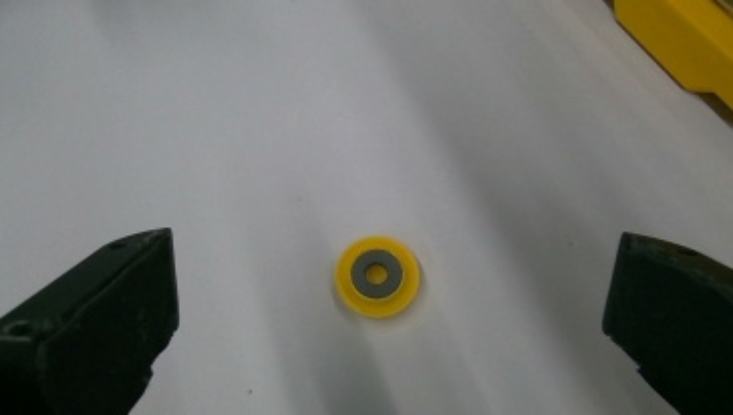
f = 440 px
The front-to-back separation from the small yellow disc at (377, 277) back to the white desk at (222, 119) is 4 centimetres.
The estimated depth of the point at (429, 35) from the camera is 21 centimetres.
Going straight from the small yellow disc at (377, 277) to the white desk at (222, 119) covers 10 centimetres.
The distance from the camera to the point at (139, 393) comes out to 7 centimetres.
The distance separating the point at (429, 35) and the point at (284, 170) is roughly 10 centimetres.
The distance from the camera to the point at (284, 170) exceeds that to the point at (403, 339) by 3 centimetres.
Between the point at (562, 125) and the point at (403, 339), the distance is 11 centimetres.
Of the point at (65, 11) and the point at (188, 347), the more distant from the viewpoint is the point at (65, 11).
